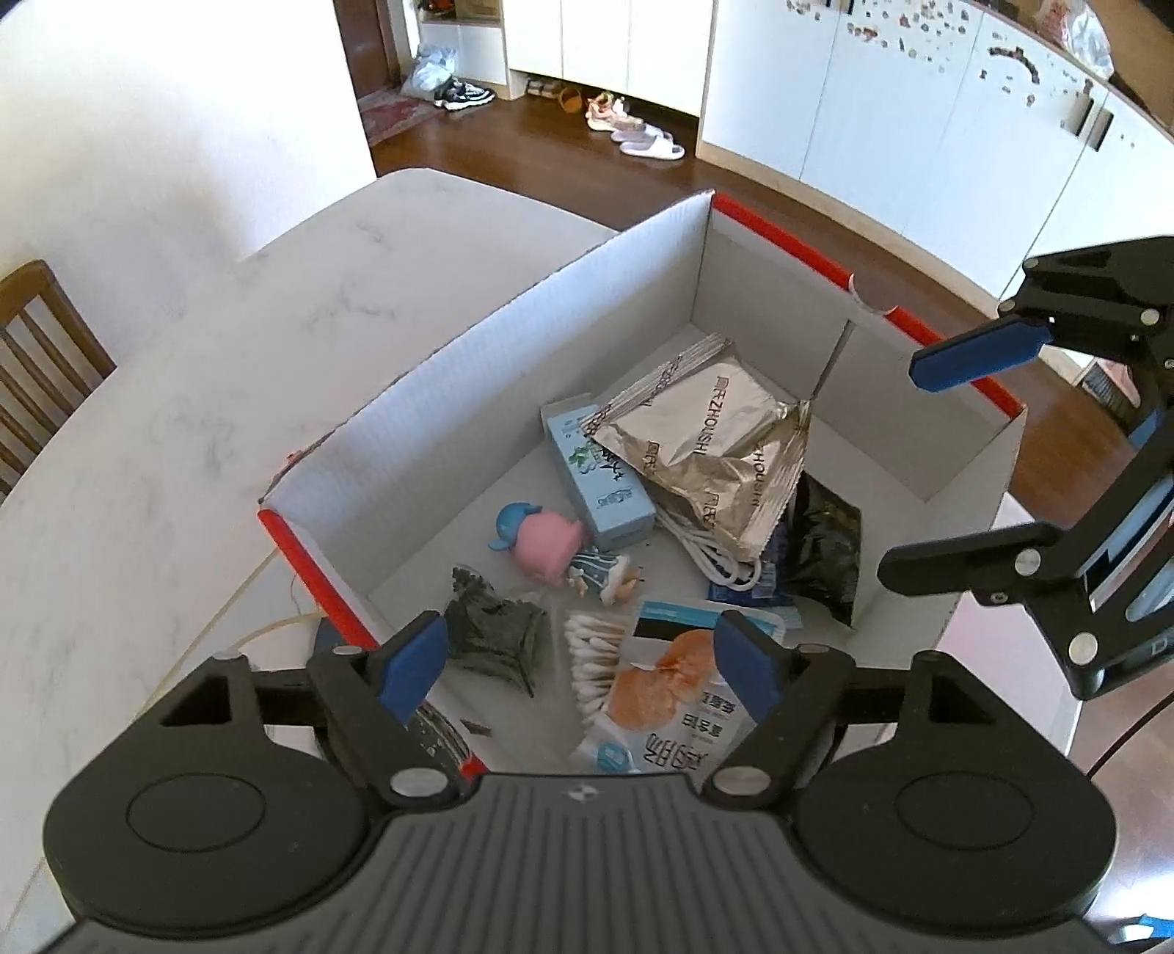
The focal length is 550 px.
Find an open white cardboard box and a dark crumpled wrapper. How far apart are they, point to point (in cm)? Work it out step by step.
Open white cardboard box: at (513, 309), depth ≈ 21.9 cm
Dark crumpled wrapper: at (494, 634), depth ≈ 23.6 cm
Difference across the image ≈ 14.0 cm
Depth difference = 23.6 - 21.9 = 1.7 cm
Straight-line distance = sqrt(difference across the image^2 + depth difference^2) = sqrt(14.0^2 + 1.7^2) = 14.1 cm
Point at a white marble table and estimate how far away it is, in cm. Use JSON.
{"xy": [183, 411], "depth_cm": 31.9}
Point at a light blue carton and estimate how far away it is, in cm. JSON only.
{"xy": [593, 478], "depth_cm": 26.2}
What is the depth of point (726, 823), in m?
0.054
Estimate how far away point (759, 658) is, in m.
0.102
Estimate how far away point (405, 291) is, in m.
0.361
